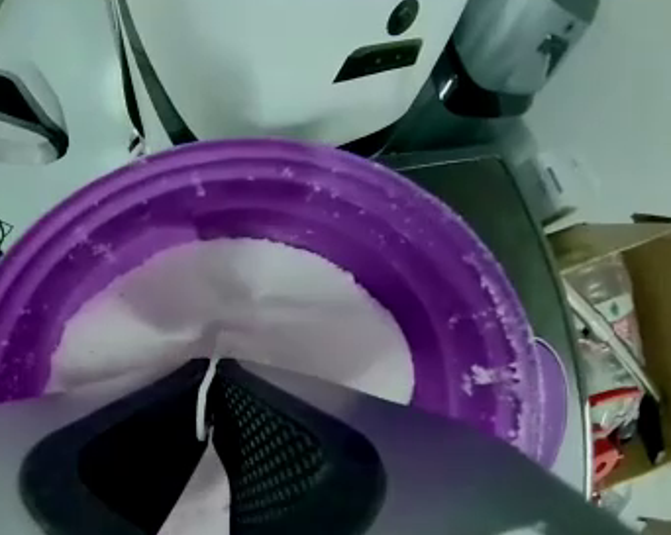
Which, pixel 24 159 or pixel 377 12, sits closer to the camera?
pixel 24 159

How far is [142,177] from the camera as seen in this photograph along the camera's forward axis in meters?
0.080

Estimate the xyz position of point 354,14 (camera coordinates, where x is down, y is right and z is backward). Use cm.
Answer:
(-25.8, 4.1, -25.8)

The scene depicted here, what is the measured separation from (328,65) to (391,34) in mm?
95

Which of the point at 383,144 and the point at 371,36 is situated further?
the point at 383,144

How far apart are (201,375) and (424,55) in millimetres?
520

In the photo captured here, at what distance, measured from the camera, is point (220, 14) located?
21.1 cm

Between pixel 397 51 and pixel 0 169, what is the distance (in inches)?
63.47

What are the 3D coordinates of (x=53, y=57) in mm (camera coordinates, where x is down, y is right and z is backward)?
(-1209, -1513, -901)

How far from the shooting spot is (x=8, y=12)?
764 mm

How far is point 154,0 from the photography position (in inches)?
8.48

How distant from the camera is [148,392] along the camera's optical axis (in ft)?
0.239

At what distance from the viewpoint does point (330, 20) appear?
0.252 m

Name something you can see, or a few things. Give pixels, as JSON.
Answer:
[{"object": "white powder", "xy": [261, 304]}]

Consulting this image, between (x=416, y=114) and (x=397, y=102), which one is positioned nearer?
(x=397, y=102)

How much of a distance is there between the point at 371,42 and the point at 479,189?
8.39 inches

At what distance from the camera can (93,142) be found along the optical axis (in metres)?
0.930

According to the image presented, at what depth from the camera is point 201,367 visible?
0.096 metres
